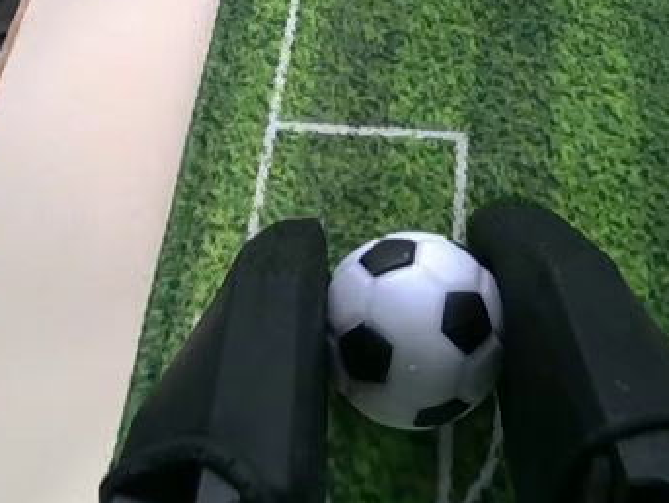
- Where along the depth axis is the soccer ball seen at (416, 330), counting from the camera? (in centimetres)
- 8.0 centimetres.
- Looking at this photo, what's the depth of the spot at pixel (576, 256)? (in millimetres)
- 78 millimetres.
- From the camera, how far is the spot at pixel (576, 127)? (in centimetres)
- 11.5 centimetres.
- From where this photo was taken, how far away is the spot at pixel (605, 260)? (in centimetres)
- 7.8 centimetres.
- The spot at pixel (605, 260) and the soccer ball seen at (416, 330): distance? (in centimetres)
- 2.1 centimetres.
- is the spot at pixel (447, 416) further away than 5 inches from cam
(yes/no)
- No.
